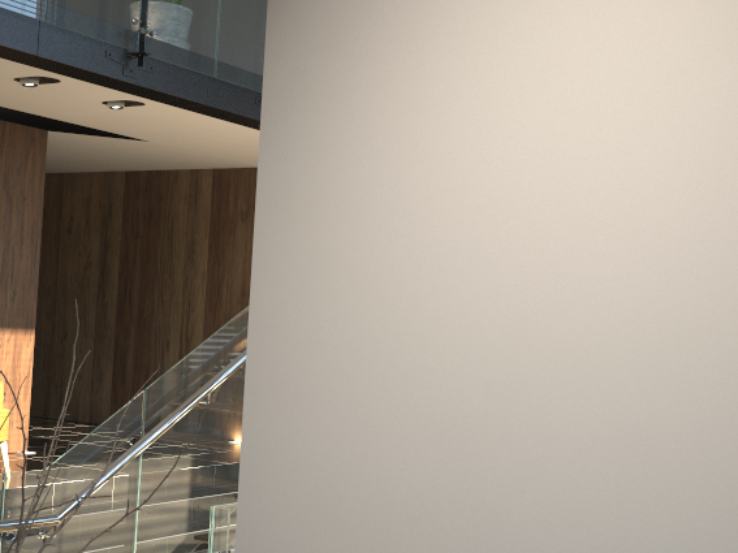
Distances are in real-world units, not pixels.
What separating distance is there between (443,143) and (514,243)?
17 centimetres

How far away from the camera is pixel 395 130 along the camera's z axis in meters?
1.57

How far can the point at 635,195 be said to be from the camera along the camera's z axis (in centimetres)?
138

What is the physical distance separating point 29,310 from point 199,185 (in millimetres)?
2624

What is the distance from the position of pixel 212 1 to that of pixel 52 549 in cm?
438

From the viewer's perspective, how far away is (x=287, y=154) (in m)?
1.67

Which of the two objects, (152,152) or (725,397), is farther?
(152,152)

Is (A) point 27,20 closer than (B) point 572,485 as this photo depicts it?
No

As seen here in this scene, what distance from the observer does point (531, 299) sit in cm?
144

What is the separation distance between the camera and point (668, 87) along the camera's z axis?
1.37 m

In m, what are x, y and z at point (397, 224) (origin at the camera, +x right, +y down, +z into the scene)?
(0.04, -0.07, 1.56)

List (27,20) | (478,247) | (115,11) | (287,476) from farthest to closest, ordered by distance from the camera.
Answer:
1. (115,11)
2. (27,20)
3. (287,476)
4. (478,247)

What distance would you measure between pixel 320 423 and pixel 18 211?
851cm

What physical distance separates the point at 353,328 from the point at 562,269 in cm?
32

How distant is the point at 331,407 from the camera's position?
5.25 feet

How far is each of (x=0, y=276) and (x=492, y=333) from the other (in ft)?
28.2

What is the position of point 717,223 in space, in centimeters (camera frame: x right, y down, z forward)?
(40, -6, 132)

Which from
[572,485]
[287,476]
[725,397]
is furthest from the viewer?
[287,476]

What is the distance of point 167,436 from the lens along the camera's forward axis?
5.45m

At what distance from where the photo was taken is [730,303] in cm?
131

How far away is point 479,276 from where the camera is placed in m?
1.49

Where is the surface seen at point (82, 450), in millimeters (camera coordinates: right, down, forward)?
(-1228, 750, 5008)

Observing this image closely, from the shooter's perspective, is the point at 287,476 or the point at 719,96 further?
the point at 287,476
